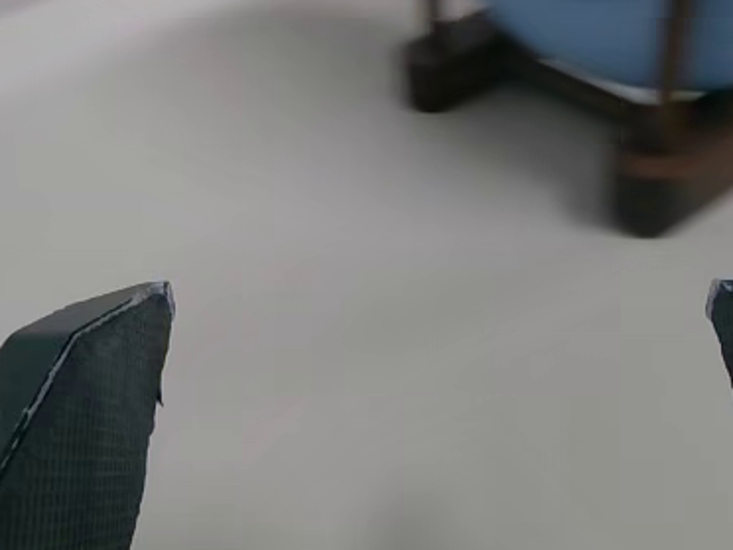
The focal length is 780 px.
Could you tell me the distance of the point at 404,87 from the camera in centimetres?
28.0

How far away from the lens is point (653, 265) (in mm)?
207

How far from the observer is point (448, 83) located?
0.27 metres

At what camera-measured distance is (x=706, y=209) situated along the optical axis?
220 mm

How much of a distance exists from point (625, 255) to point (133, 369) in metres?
0.16

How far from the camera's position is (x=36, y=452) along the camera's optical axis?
6.6cm

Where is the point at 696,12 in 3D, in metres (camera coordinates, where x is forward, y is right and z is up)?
(0.186, 0.081, 0.064)

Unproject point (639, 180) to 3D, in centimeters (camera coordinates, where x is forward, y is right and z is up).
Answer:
(20.7, 7.3, 2.6)

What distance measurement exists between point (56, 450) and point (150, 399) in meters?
0.03

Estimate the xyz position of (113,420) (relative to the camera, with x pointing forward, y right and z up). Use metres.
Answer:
(0.083, -0.027, -0.015)

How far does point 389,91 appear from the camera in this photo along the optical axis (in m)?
0.29

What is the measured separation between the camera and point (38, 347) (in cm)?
7.4

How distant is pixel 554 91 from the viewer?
26.1 centimetres

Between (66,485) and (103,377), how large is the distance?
0.044 feet

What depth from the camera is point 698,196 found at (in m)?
0.21
